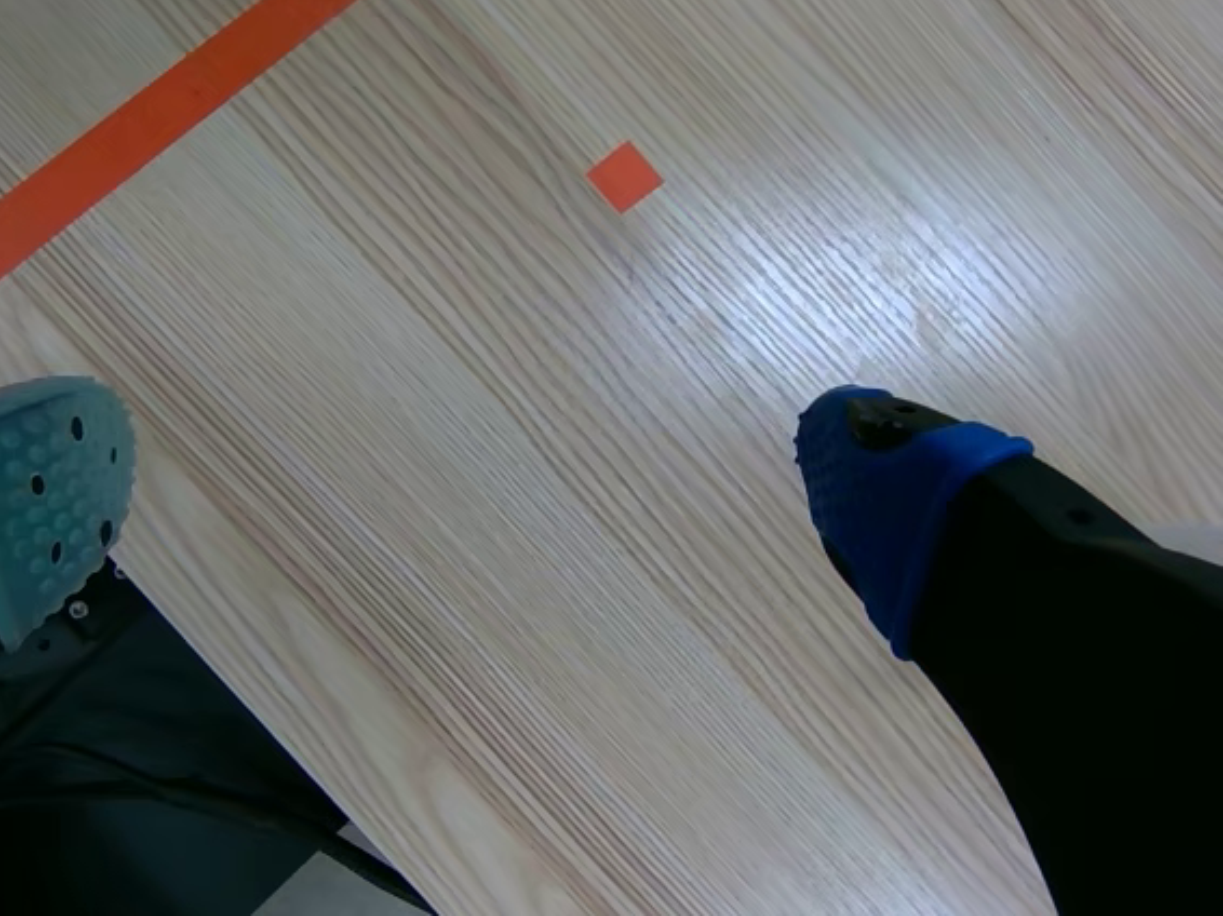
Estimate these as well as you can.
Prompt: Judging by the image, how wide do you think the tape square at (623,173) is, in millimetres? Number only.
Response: 21

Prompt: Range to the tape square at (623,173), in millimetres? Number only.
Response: 296

